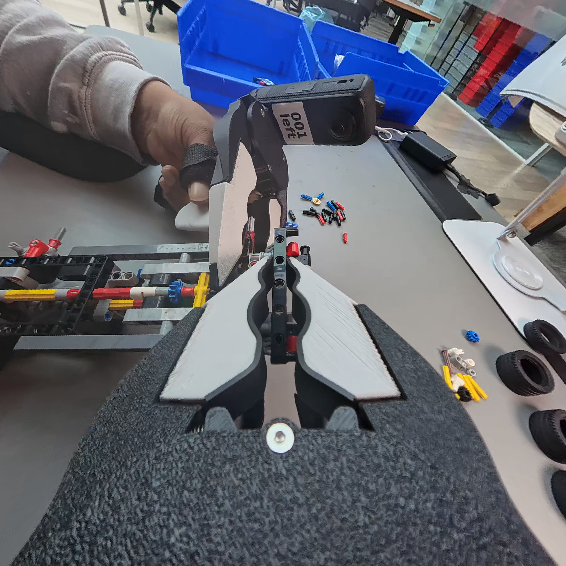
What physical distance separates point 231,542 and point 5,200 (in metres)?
0.341

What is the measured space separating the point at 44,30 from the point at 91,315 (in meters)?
0.275

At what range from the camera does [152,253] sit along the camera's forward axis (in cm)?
16.7

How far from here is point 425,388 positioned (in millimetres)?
66

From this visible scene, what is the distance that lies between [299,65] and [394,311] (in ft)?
1.740

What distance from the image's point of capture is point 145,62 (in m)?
0.460

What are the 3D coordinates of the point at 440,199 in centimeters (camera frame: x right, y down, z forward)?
(29.4, -15.6, 45.0)

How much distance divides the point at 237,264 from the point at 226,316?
7.1cm

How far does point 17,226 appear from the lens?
220 millimetres

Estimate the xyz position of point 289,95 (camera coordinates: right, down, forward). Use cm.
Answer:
(0.5, -14.7, 18.8)

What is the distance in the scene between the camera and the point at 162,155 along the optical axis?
8.61 inches

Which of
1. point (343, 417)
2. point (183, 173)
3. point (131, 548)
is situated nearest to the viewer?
point (131, 548)

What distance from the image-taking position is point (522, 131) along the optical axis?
373.5 cm

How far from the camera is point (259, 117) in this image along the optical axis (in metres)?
0.187

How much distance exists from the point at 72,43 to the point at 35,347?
267 mm

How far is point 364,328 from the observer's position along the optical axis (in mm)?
85

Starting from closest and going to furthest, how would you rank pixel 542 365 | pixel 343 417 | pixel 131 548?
pixel 131 548 → pixel 343 417 → pixel 542 365

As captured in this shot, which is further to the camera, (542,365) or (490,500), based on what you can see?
(542,365)

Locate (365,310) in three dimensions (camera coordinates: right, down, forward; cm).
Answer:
(3.2, 1.0, 9.3)

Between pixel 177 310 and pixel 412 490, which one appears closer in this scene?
pixel 412 490

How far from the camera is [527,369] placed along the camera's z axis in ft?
0.860

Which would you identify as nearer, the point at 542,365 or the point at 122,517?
the point at 122,517

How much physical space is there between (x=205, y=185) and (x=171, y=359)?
0.446ft
